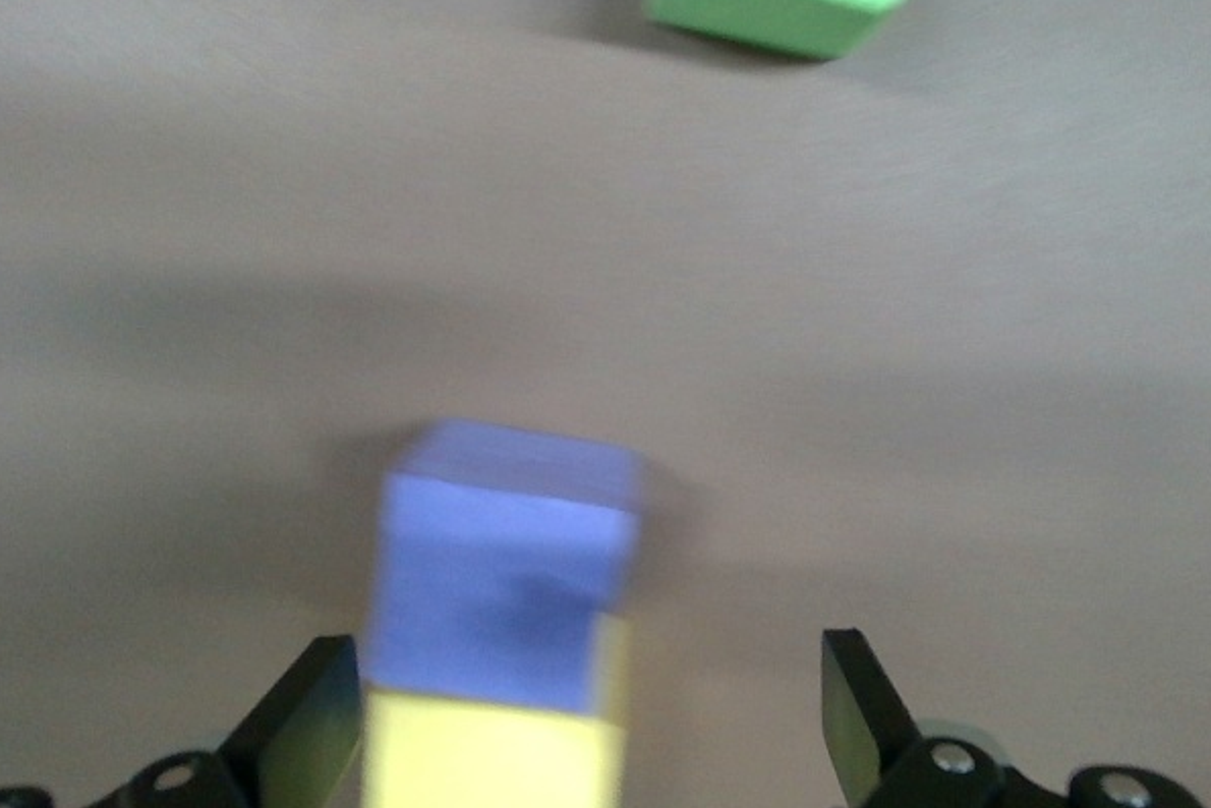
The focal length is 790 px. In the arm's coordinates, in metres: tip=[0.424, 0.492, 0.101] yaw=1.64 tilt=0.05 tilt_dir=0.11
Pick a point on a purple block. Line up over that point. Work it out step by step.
Purple block: at (507, 544)
Spot straight below the gripper: (600, 585)
Error right in the picture ≈ -0.022 m
Error up in the picture ≈ 0.012 m
Picture right, in the arm's axes = (cos(yaw), sin(yaw)) = (cos(1.64), sin(1.64)) = (-0.069, 0.998)
Picture up, in the arm's axes = (-sin(yaw), cos(yaw)) = (-0.998, -0.069)
Move = error right · picture right + error up · picture up = -0.022 · (-0.069, 0.998) + 0.012 · (-0.998, -0.069) = (-0.010, -0.023) m
Target = tip + move = (0.424, 0.492) + (-0.010, -0.023) = (0.414, 0.469) m
Length of the move = √((-0.010)² + (-0.023)²) = 0.025 m
Lined up already (within 0.02 m)? 0.025 ≥ 0.02, so no
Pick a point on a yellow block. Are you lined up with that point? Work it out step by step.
Yellow block: at (458, 770)
Spot straight below the gripper: (600, 585)
Error right in the picture ≈ -0.036 m
Error up in the picture ≈ -0.049 m
Picture right, in the arm's axes = (cos(yaw), sin(yaw)) = (cos(1.64), sin(1.64)) = (-0.069, 0.998)
Picture up, in the arm's axes = (-sin(yaw), cos(yaw)) = (-0.998, -0.069)
Move = error right · picture right + error up · picture up = -0.036 · (-0.069, 0.998) + (-0.049) · (-0.998, -0.069) = (0.051, -0.033) m
Target = tip + move = (0.424, 0.492) + (0.051, -0.033) = (0.475, 0.459) m
Length of the move = √(0.051² + (-0.033)²) = 0.061 m
Lined up (within 0.02 m)? 0.061 ≥ 0.02, so no
